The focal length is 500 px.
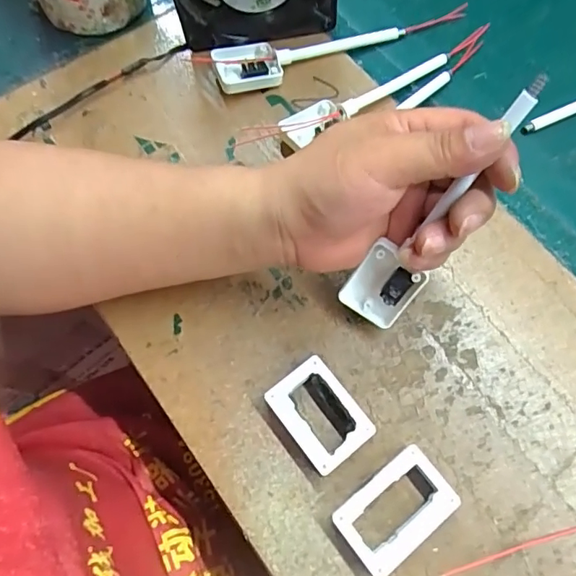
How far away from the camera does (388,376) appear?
31.1cm

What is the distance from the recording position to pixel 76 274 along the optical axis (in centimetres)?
29.1

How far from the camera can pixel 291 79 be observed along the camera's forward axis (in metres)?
0.39

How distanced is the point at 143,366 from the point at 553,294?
267mm

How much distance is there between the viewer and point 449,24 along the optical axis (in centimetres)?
39.9

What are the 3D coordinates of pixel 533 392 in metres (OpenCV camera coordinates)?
(0.151, 0.064, 0.301)

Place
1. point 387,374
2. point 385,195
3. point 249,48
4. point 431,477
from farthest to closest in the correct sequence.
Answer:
point 249,48
point 387,374
point 431,477
point 385,195

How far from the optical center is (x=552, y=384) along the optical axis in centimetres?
30.2

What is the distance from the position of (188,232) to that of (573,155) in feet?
0.94

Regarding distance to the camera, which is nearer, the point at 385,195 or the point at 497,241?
the point at 385,195

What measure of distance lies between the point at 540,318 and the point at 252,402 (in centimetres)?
19.1

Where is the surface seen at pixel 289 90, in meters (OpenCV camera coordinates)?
(0.002, -0.153, 0.384)

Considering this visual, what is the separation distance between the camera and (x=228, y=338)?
0.33m

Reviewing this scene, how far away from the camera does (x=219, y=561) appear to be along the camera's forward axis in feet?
1.20

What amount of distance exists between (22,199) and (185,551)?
24.5 cm

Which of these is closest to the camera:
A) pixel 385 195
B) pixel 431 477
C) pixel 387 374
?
pixel 385 195

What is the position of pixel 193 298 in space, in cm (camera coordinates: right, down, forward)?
(-6.1, 0.7, 33.6)

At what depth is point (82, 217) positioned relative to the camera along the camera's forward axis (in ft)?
0.89

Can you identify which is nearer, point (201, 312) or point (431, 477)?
point (431, 477)

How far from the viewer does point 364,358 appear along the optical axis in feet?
1.03

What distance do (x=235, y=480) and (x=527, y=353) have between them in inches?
7.65

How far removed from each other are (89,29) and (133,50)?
0.04 m

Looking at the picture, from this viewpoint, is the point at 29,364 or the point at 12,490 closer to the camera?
the point at 12,490
